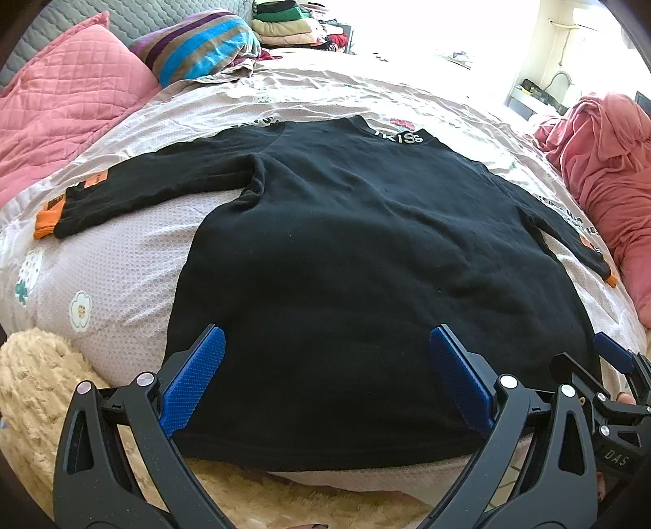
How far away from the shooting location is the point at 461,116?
0.587 metres

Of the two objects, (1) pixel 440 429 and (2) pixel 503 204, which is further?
(2) pixel 503 204

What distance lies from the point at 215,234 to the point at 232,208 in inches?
1.33

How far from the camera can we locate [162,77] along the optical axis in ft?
1.549

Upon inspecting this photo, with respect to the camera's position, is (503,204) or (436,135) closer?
(503,204)

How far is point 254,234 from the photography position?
0.173 m

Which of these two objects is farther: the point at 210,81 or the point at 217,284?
the point at 210,81

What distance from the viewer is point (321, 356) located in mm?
144

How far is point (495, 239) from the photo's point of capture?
23.5 centimetres

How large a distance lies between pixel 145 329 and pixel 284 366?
107mm

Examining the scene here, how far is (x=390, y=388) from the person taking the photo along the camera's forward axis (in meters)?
0.137

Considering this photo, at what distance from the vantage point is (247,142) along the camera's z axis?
0.290m

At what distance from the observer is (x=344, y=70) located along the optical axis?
818 mm

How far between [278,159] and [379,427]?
26.9 centimetres

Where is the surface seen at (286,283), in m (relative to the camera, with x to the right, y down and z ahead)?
(-0.025, 0.016, 0.162)

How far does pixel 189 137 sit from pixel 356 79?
21.25 inches

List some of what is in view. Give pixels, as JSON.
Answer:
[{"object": "cream fluffy rug", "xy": [36, 386]}]

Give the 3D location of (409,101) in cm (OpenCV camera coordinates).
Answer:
(23.3, -43.6, 56.7)
